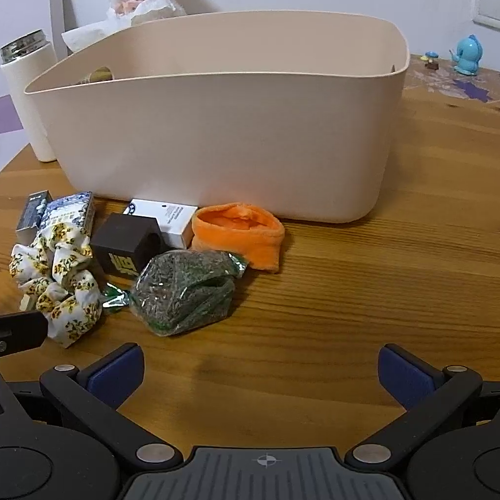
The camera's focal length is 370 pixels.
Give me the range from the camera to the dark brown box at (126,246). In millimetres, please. Around 217 millimetres.
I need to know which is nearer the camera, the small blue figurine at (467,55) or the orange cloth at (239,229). The closer one is the orange cloth.
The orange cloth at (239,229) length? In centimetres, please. 6.1 centimetres end to end.
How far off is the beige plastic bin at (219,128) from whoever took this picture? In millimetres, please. Maybe 204 millimetres.
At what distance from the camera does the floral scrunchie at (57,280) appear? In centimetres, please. About 20.7 centimetres from the camera.
